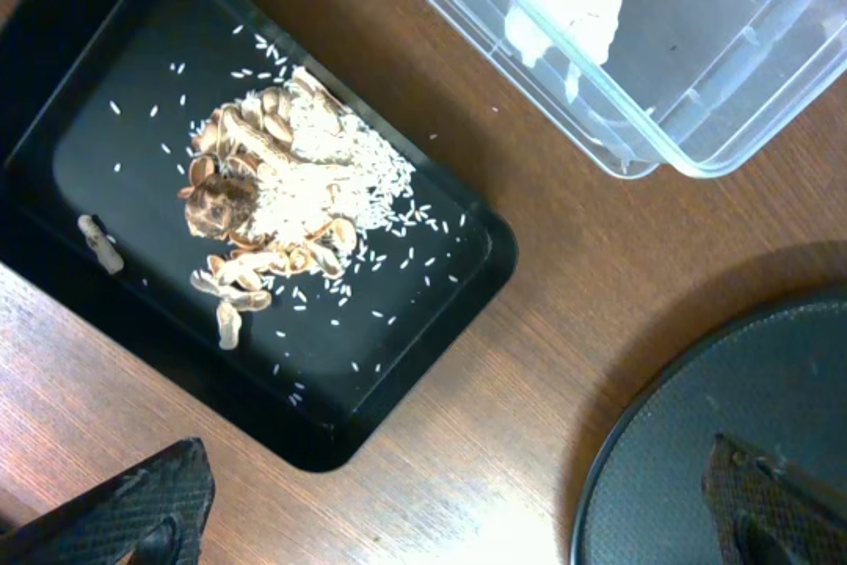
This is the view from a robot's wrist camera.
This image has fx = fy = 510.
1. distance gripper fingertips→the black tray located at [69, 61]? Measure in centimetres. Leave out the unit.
32.6
